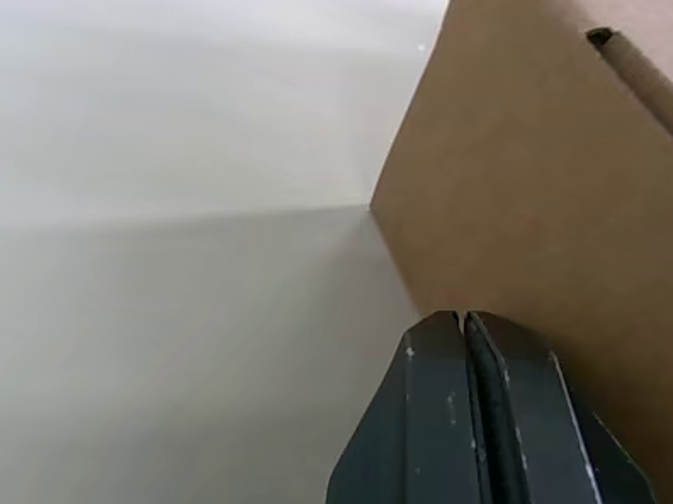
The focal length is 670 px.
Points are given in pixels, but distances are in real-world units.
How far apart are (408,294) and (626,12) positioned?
6.0 cm

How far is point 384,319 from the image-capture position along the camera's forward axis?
0.118 metres

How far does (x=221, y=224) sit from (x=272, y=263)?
0.040 feet

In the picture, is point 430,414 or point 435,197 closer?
point 430,414

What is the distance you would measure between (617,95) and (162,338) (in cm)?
7.3

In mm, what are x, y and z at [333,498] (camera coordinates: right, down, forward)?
(0, 23, 61)

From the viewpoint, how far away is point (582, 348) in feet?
0.269

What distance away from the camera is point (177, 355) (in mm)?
104

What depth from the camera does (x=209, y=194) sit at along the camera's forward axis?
5.10 inches

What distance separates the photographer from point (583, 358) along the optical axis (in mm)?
82

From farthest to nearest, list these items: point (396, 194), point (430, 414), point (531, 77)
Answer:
point (396, 194)
point (531, 77)
point (430, 414)

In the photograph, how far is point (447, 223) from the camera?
4.24 inches

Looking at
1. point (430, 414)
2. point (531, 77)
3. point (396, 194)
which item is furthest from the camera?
point (396, 194)

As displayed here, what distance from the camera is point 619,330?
0.251 ft

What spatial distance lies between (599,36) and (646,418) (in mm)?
47

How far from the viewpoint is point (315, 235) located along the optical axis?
128 millimetres

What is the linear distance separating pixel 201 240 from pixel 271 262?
0.013m

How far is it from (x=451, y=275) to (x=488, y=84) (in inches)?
1.20

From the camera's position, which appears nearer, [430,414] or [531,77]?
[430,414]

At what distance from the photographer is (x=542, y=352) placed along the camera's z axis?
0.250 feet

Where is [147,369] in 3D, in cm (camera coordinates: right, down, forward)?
(-2.8, 1.7, 10.1)

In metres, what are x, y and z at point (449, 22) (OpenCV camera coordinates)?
(0.017, -0.035, 0.104)
